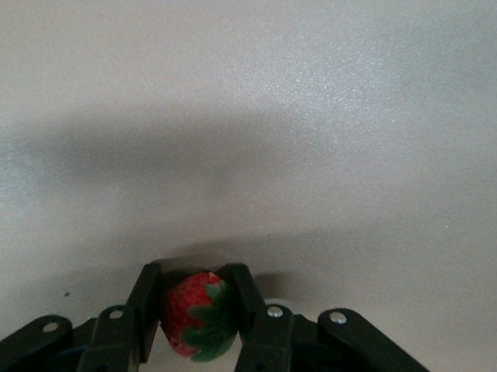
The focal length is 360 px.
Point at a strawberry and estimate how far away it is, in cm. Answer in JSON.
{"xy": [197, 319], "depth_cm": 13.2}
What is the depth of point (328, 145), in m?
0.149
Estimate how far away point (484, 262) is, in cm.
15.1
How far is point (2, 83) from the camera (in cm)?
15.1
